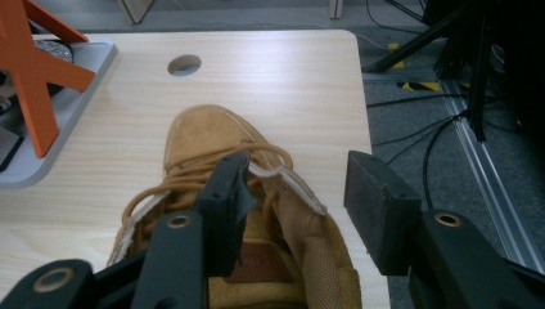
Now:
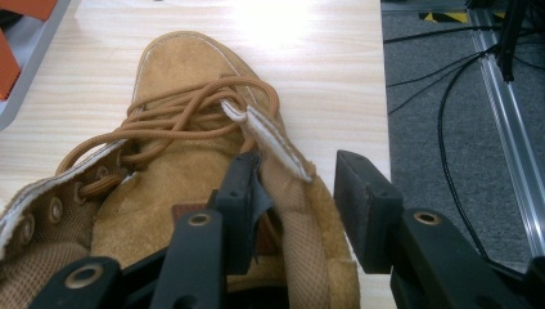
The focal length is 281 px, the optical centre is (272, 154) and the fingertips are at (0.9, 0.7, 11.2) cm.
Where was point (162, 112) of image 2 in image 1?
[196, 170]
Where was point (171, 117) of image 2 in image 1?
[203, 174]
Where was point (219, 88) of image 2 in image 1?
[242, 151]
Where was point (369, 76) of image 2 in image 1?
[358, 140]
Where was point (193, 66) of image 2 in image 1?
[217, 133]
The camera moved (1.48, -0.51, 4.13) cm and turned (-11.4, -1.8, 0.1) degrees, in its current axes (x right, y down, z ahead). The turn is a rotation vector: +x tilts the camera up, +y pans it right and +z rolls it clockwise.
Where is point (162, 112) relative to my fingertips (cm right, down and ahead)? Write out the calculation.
Match in image 1: (196, 170)
Lens distortion: small
Corrected for the turn = (196, 170) rotated by (11.4, 1.8, -0.1) degrees = (205, 114)
Shift in x = 205 - 162 = 43 px
Pixels from centre = 205 - 272 = -67 px
Depth = (focal length * move right - pixels from centre * move ahead) / shift = (281 * 1.48 - (-67) * 4.13) / 43 = (415.88 - (-276.71)) / 43 = 692.59 / 43 = 16.1 cm
Right of the camera = (x - centre x) * depth / focal length = (162 - 272) * 16.1 / 281 = -6.3 cm
Down from the camera = (y - centre y) * depth / focal length = (112 - 154) * 16.1 / 281 = -2.4 cm
Offset = (right, down, depth) - fingertips = (-6.3, -2.4, 16.1) - (0.9, 0.7, 11.2) = (-7.2, -3.1, 4.9) cm
Between the fingers? no
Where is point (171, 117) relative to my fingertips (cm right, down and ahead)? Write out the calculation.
Match in image 1: (203, 174)
Lens distortion: small
Corrected for the turn = (203, 174) rotated by (11.4, 1.8, -0.1) degrees = (212, 118)
Shift in x = 212 - 171 = 41 px
Pixels from centre = 212 - 272 = -60 px
Depth = (focal length * move right - pixels from centre * move ahead) / shift = (281 * 1.48 - (-60) * 4.13) / 41 = (415.88 - (-247.8)) / 41 = 663.68 / 41 = 16.2 cm
Right of the camera = (x - centre x) * depth / focal length = (171 - 272) * 16.2 / 281 = -5.8 cm
Down from the camera = (y - centre y) * depth / focal length = (117 - 154) * 16.2 / 281 = -2.1 cm
Offset = (right, down, depth) - fingertips = (-5.8, -2.1, 16.2) - (0.9, 0.7, 11.2) = (-6.7, -2.8, 5.0) cm
Between the fingers? no
